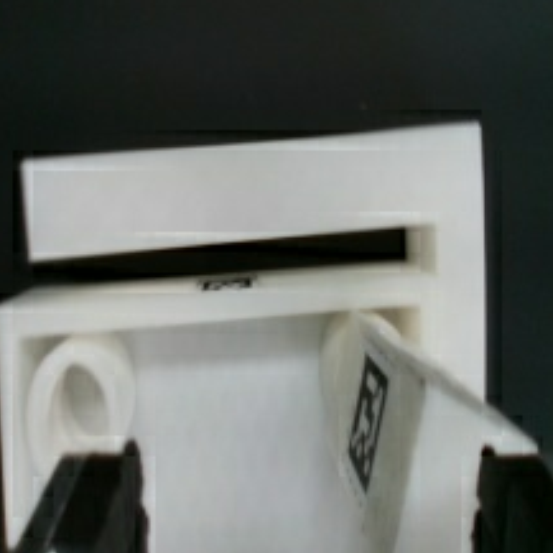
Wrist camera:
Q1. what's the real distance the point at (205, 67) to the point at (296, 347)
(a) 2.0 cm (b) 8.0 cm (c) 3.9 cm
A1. (b) 8.0 cm

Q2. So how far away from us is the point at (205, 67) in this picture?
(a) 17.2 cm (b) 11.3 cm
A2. (a) 17.2 cm

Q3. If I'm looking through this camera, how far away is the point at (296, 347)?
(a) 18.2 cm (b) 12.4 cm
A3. (a) 18.2 cm

